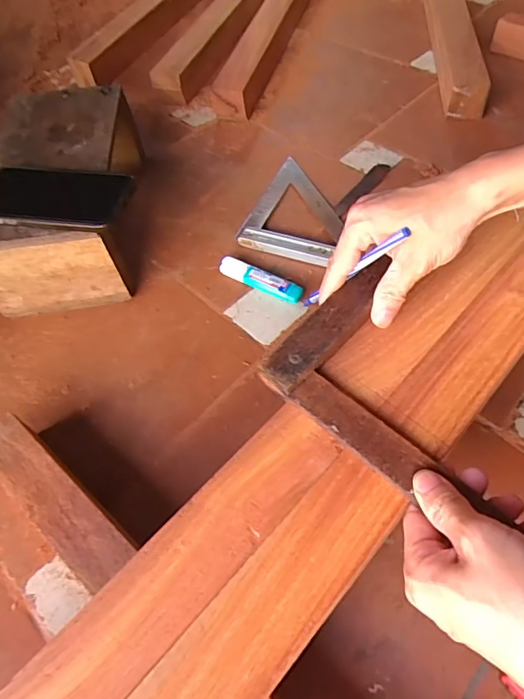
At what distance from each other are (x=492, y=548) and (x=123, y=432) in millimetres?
346

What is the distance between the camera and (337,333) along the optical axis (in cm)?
36.9

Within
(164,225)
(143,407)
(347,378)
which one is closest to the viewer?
(347,378)

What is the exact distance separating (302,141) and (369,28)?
0.408 m

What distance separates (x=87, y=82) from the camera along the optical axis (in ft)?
2.614

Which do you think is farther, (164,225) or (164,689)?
(164,225)

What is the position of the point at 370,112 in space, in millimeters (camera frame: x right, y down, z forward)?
(177, -386, 737)

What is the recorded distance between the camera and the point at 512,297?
39.1 cm

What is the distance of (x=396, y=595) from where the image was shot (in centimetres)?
37.8

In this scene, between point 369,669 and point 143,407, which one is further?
point 143,407

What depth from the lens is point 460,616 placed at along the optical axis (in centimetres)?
24.5

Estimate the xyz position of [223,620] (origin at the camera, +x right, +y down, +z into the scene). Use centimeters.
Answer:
(-2.2, 15.7, 29.1)

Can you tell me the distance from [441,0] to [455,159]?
1.233 ft

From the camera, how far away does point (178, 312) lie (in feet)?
1.822

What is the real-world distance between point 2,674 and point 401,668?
29.6cm

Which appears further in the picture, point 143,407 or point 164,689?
point 143,407

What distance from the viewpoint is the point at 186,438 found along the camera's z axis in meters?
0.469

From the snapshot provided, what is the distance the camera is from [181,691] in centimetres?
27.5

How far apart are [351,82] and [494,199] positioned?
0.620m

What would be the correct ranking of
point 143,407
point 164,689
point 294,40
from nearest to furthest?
point 164,689, point 143,407, point 294,40

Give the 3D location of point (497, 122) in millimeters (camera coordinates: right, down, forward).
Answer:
(365, -353, 694)

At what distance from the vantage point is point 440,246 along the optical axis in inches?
13.29

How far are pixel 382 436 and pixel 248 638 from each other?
14.5cm
